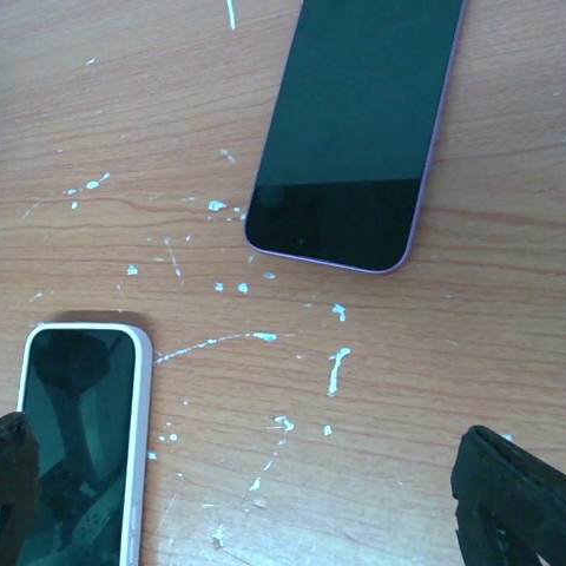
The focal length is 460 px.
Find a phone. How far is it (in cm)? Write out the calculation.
Position in the image: (342, 173)
Edge pixels: (275, 105), (433, 142)
Span in the image = √((433 - 275)² + (142 - 105)²) = 162 px
True span ≈ 7.2 cm
Depth = focal length · true span / span in the image = 460 · 7.2 / 162 = 20.4 cm
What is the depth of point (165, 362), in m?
0.224
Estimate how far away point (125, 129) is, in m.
0.257
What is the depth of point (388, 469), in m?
0.177
